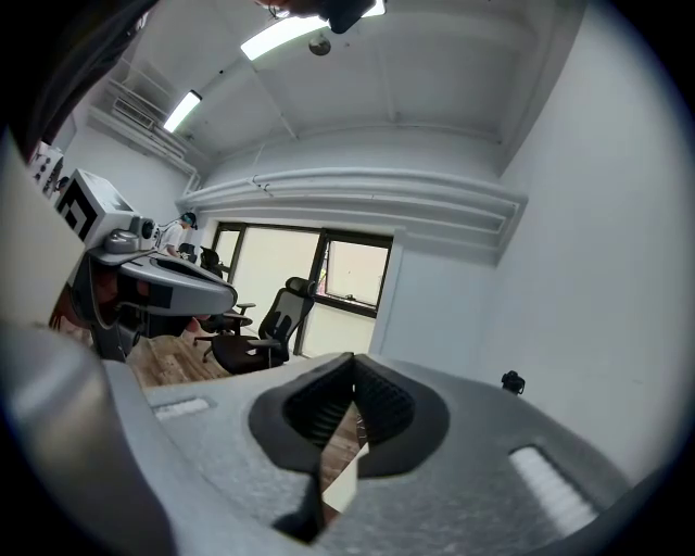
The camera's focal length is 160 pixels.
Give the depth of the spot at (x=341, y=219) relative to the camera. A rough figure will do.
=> I'd say 1.7 m.
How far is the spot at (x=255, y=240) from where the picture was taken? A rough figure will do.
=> About 2.4 m from the camera.
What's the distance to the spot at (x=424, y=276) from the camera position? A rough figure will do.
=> Maybe 1.5 m.
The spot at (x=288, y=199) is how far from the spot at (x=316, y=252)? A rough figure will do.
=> Approximately 0.8 m.
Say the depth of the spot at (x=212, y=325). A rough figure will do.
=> Looks like 1.3 m.
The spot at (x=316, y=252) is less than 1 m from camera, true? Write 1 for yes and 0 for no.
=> 0
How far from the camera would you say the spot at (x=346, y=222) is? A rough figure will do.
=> Close to 1.7 m.
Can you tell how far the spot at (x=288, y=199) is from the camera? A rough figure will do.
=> That's 1.9 m.
